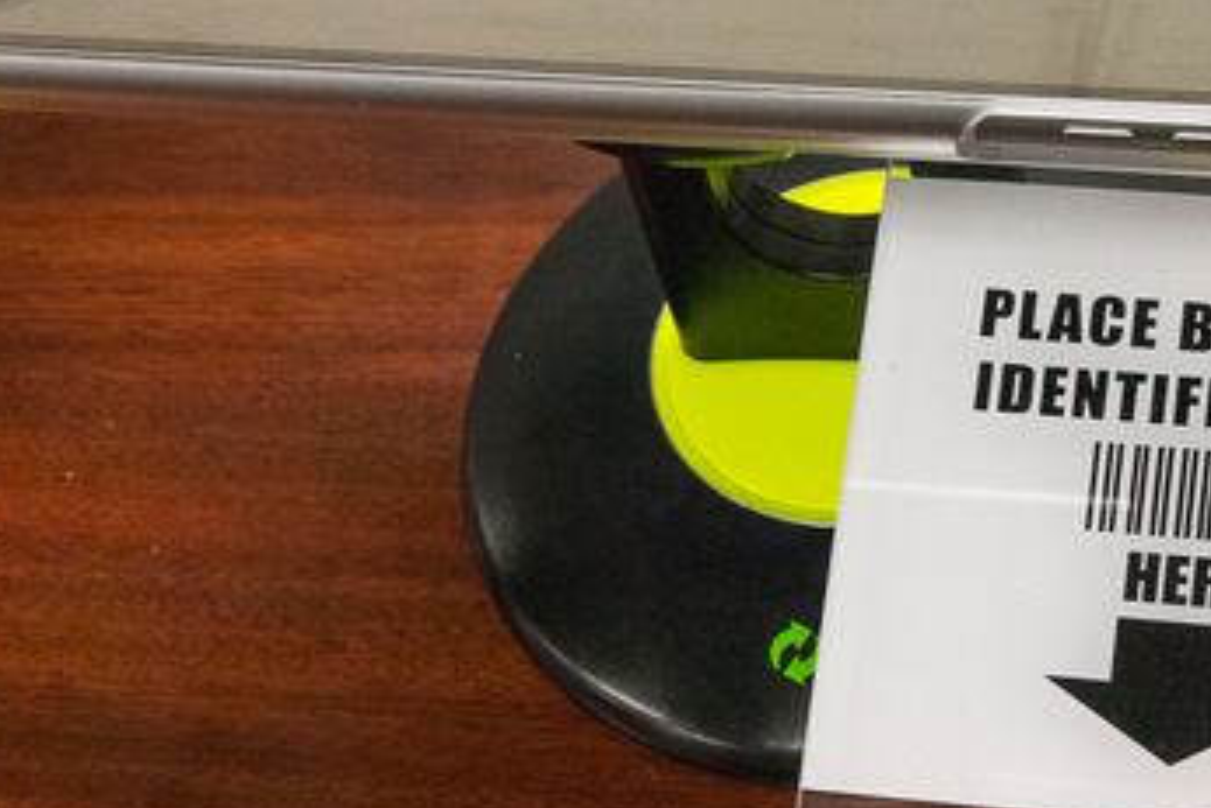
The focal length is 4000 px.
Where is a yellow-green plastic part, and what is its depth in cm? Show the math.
Position in the image: (764, 400)
Opposite edges: (736, 501), (834, 176)
Size in pixels = √((834 - 736)² + (501 - 176)²) = 339 px
True size ≈ 6.6 cm
Distance = focal length · true size / size in pixels = 4000 · 6.6 / 339 = 77.9 cm
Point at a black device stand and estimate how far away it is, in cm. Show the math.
Position in the image: (617, 480)
Opposite edges: (645, 739), (666, 159)
Size in pixels = √((666 - 645)² + (739 - 159)²) = 580 px
True size ≈ 11.1 cm
Distance = focal length · true size / size in pixels = 4000 · 11.1 / 580 = 76.6 cm
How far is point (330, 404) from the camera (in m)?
0.812
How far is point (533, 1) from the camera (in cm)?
67.8
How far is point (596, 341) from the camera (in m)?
0.798
